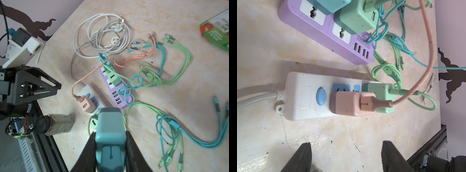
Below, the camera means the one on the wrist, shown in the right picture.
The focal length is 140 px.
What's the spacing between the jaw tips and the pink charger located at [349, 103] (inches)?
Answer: around 2.6 inches
